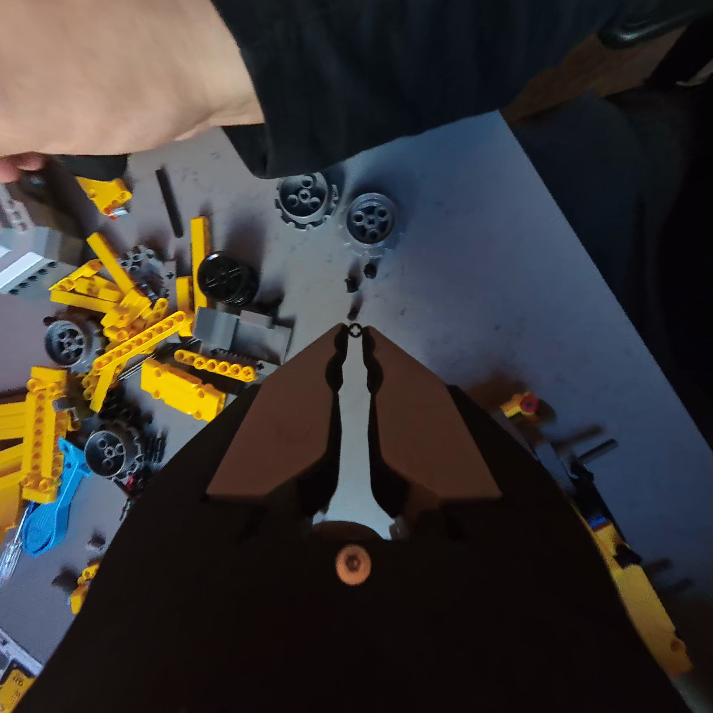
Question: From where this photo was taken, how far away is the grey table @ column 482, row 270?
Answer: 17.9 cm.

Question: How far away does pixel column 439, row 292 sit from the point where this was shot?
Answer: 18.2 cm.

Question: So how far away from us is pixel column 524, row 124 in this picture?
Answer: 28.5 cm.

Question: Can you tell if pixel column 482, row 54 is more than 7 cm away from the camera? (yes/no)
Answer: Yes.

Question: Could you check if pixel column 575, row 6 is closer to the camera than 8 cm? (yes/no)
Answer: No.

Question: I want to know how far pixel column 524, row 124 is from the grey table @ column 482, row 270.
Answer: 21.8 cm.

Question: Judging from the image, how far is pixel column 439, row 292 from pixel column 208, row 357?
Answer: 15.2 cm.

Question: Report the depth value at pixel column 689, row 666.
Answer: 13.6 cm.

